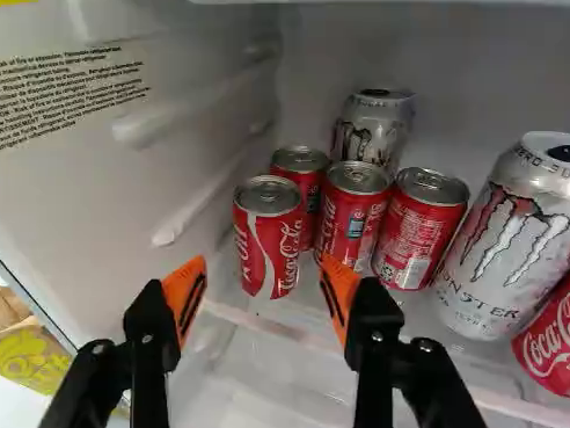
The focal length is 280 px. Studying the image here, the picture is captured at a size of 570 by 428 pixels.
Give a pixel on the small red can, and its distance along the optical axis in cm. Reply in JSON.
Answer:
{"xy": [268, 237], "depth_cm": 20.7}

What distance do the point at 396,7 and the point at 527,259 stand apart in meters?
0.282

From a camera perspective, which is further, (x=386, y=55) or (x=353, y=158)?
(x=386, y=55)

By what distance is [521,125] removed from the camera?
1.071 ft

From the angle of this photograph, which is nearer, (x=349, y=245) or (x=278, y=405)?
(x=349, y=245)

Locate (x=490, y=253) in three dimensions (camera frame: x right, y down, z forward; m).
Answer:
(0.134, 0.026, 0.191)

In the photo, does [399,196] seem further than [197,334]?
No

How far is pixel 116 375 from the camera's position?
106 mm

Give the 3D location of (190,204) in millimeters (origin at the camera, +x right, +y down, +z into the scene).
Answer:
(-82, -8, 235)

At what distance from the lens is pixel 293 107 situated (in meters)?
0.391

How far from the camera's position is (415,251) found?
0.237 metres

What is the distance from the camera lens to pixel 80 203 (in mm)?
137

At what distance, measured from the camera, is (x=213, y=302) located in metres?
0.257

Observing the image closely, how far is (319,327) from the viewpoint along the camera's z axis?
245mm

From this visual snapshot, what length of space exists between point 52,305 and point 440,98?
410 millimetres

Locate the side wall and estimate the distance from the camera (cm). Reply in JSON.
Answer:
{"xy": [31, 193], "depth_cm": 11.4}

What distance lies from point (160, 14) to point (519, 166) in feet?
0.752

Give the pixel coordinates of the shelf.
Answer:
(483, 399)

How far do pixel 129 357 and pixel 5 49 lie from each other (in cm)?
13.0

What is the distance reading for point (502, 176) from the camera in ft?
0.583
